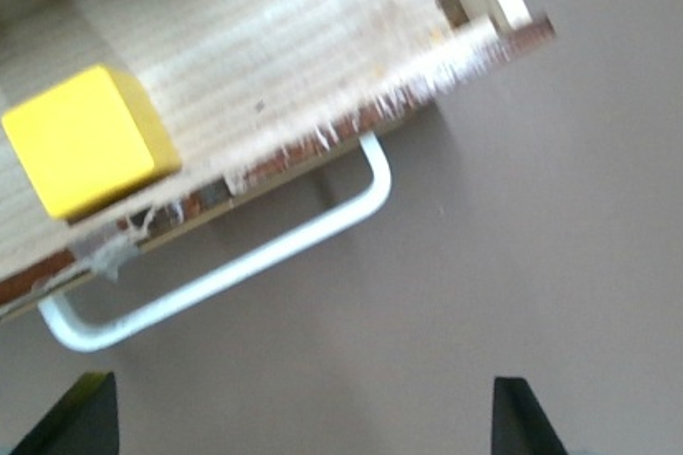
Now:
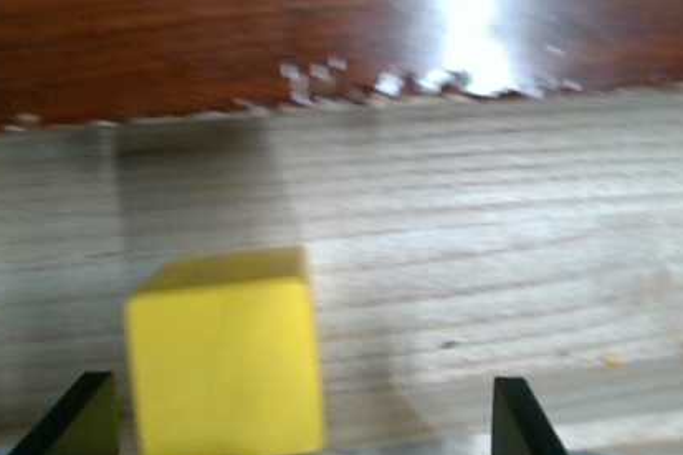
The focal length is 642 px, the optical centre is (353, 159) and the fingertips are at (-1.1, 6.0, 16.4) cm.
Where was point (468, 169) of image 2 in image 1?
out of view
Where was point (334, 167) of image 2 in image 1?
[135, 19]
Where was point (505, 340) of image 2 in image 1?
[297, 90]
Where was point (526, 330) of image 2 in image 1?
[309, 78]
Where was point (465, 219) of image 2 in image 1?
[235, 18]
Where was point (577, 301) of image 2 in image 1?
[336, 44]
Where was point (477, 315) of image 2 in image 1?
[270, 80]
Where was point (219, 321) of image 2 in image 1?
[58, 109]
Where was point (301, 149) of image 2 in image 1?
[108, 13]
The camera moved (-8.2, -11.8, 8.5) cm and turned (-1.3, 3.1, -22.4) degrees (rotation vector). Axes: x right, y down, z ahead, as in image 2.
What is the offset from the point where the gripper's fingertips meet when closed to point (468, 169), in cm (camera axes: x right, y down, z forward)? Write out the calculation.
Match in image 1: out of view, so can't triangulate
Estimated depth ≈ 22.5 cm
Right of the camera = (x − centre x) × depth / focal length = (468 − 353) × 22.5 / 642 = 4.0 cm
Down from the camera = (y − centre y) × depth / focal length = (169 − 159) × 22.5 / 642 = 0.4 cm
Offset = (right, down, depth) − fingertips = (4.0, 0.4, 22.5) − (-1.1, 6.0, 16.4) = (5.1, -5.6, 6.1) cm
Between the fingers? no
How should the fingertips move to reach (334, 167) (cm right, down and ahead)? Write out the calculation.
Match in image 1: (135, 19)
Lens distortion: small
Without the rotation = (135, 19) rotated by (1.3, -3.1, 22.4) degrees = (170, -80)
Disparity in y = -80 − 167 = -247 px
Pixels from centre = -80 − 159 = -239 px
Depth = (focal length × move down − pixels from centre × move ahead) / disparity = (642 × (-11.8) − (-239) × 8.5) / (-247) = (-7575.6 − (-2031.5)) / (-247) = -5544.1 / (-247) = 22.4 cm
Right of the camera = (x − centre x) × depth / focal length = (334 − 353) × 22.4 / 642 = -0.7 cm
Down from the camera = (y − centre y) × depth / focal length = (167 − 159) × 22.4 / 642 = 0.3 cm
Offset = (right, down, depth) − fingertips = (-0.7, 0.3, 22.4) − (-1.1, 6.0, 16.4) = (0.4, -5.7, 6.0) cm
Between the fingers? no
